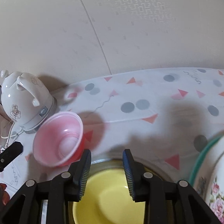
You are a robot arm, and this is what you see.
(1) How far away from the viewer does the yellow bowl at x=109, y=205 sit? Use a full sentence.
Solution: From the viewpoint of this photo, the yellow bowl at x=109, y=205 is 141 millimeters away.
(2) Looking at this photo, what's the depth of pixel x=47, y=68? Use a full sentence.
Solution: From the viewpoint of this photo, pixel x=47, y=68 is 342 millimeters away.
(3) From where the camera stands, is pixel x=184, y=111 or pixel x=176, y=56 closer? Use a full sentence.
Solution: Checking pixel x=184, y=111 against pixel x=176, y=56, the one with less depth is pixel x=184, y=111.
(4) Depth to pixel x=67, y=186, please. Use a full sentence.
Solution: The range from the camera to pixel x=67, y=186 is 67 millimeters.
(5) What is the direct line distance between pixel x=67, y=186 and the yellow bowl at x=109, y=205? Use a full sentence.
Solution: In the real scene, pixel x=67, y=186 and the yellow bowl at x=109, y=205 are separated by 119 millimeters, point to point.
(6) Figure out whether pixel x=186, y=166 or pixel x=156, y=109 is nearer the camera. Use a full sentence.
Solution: Comparing pixel x=156, y=109 with pixel x=186, y=166, the nearer to the camera is pixel x=186, y=166.
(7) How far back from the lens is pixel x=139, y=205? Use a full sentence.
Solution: In this image, the depth of pixel x=139, y=205 is roughly 132 millimeters.
